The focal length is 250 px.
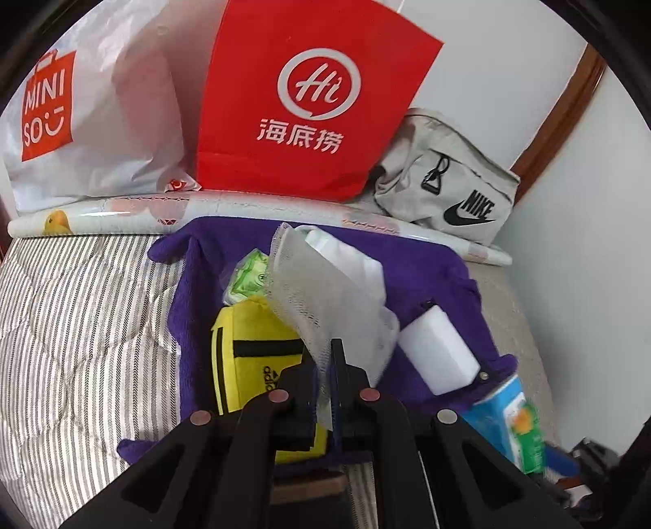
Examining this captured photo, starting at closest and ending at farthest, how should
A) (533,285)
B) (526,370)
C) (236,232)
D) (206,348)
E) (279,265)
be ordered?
(279,265) < (206,348) < (236,232) < (526,370) < (533,285)

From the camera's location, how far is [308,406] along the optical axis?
2.98 inches

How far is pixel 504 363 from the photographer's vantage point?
0.237 meters

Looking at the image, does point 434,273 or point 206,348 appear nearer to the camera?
point 206,348

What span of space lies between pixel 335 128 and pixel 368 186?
154mm

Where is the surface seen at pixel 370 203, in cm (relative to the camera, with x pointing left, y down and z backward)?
(-7.9, -12.9, -38.8)

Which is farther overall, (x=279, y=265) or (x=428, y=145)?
(x=428, y=145)

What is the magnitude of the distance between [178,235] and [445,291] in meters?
0.314

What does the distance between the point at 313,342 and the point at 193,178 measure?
266mm

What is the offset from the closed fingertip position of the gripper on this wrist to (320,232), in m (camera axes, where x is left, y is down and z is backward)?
(0.000, -0.074, -0.061)

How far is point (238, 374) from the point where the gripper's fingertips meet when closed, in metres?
0.052

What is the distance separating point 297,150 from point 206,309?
200mm

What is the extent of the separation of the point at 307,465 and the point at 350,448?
0.080m

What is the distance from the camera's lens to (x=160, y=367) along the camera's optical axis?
0.155m

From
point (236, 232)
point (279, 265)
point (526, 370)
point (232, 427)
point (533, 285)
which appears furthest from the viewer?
point (533, 285)

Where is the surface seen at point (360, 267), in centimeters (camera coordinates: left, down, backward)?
(-3.2, -1.3, -20.2)

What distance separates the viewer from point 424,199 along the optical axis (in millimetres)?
330

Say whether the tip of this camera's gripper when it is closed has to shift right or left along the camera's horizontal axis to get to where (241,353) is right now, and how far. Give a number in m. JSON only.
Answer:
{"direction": "left", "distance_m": 0.048}

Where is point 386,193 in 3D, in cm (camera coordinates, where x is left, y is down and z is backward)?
(-9.9, -13.8, -35.9)

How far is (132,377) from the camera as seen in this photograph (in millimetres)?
139

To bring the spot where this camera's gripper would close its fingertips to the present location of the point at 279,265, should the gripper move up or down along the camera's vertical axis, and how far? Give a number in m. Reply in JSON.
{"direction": "up", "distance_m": 0.042}

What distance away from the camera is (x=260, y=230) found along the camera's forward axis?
22.3 centimetres

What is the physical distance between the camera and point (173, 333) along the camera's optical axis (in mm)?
154

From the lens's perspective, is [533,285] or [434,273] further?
[533,285]

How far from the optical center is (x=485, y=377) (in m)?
0.222

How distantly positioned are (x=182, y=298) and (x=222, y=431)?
0.120 meters

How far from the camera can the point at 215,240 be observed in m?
0.201
